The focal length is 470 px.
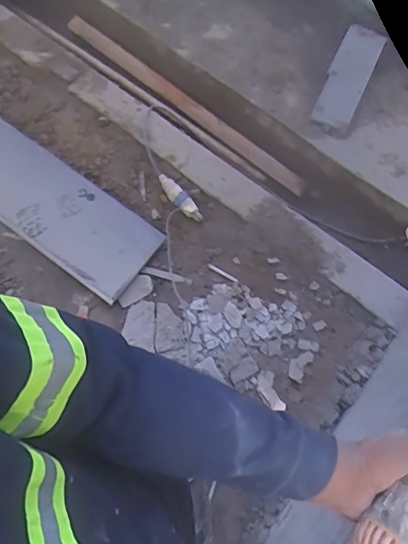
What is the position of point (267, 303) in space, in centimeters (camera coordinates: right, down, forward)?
(19.4, 9.5, 141.7)

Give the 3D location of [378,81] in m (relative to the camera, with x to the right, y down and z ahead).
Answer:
(0.613, -0.670, 1.644)

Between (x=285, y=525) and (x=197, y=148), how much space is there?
1.19 metres

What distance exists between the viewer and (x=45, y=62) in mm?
1627

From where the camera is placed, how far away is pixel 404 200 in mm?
1630

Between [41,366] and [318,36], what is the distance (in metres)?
1.92

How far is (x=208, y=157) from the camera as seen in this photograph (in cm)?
161.3

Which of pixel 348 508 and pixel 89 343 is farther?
pixel 348 508

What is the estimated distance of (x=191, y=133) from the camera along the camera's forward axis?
5.645 ft

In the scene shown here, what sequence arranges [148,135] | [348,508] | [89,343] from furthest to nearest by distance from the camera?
1. [148,135]
2. [348,508]
3. [89,343]

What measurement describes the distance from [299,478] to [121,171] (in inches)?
53.48

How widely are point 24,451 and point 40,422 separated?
32 mm

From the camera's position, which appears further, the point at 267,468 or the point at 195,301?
the point at 195,301

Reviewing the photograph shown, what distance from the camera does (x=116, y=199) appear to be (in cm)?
154.0

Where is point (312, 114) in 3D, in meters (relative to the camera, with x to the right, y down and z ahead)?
(0.371, -0.541, 1.603)

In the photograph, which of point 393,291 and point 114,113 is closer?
point 393,291

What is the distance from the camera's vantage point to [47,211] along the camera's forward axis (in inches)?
57.15

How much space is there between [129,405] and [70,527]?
0.09 meters

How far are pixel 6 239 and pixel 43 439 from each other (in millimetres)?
1285

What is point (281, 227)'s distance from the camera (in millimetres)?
1491

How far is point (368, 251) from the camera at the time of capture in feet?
5.64

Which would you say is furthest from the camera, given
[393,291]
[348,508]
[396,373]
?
[393,291]

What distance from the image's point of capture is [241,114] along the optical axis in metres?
1.72
